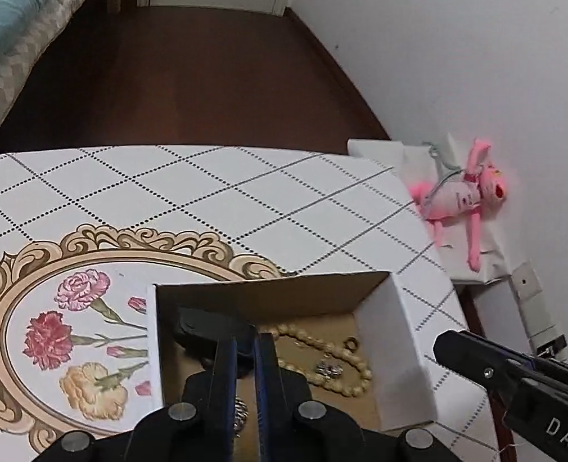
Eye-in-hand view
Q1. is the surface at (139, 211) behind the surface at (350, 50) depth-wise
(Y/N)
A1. N

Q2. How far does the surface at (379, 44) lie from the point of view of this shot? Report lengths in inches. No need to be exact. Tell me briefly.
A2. The depth is 47 inches.

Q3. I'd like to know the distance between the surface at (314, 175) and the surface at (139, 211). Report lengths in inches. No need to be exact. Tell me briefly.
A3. My estimate is 8 inches.

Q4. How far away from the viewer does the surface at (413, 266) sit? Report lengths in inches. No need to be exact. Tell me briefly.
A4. Roughly 14 inches.

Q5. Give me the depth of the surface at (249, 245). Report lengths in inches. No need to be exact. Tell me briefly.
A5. Maybe 13 inches.

